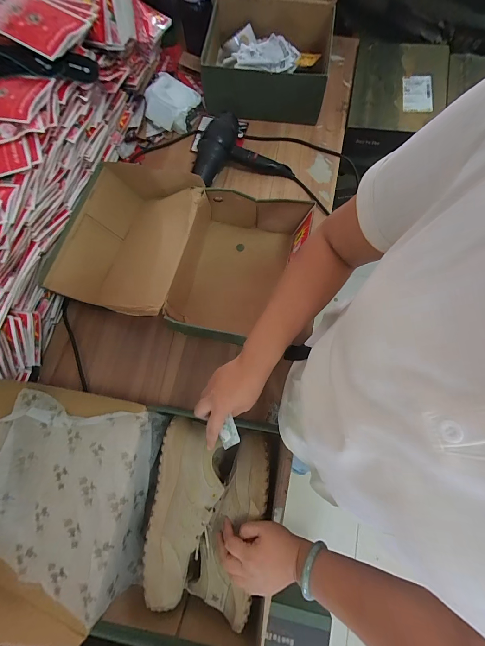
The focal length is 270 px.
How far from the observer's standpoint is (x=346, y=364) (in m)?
0.233

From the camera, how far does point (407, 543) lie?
175 mm

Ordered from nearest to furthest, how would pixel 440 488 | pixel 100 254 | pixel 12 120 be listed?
pixel 440 488 → pixel 12 120 → pixel 100 254

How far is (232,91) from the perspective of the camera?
0.721 metres

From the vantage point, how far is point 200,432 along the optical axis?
491 mm

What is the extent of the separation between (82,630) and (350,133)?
1.184 m

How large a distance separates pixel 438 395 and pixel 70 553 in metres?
0.577

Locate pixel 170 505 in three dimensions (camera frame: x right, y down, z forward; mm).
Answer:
(-117, 299, 445)

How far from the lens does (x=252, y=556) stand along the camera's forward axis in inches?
15.09

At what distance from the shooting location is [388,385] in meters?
0.193

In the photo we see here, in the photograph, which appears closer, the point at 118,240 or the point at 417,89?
the point at 118,240

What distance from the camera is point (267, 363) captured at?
38.3 centimetres

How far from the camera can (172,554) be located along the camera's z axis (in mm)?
435

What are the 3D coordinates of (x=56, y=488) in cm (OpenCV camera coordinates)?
(-32.1, 28.6, 46.9)

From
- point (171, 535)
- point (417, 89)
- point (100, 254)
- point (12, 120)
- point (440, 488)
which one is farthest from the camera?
point (417, 89)

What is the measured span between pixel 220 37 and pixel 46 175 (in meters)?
0.746

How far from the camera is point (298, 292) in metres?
0.359

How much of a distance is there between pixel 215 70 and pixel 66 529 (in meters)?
1.008

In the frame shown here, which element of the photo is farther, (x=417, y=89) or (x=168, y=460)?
(x=417, y=89)

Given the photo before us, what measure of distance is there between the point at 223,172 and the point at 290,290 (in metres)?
0.528

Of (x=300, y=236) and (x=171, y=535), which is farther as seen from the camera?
(x=300, y=236)

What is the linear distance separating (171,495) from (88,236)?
1.921 ft

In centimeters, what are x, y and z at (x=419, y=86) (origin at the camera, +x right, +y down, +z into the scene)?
(50.0, -66.7, 76.5)
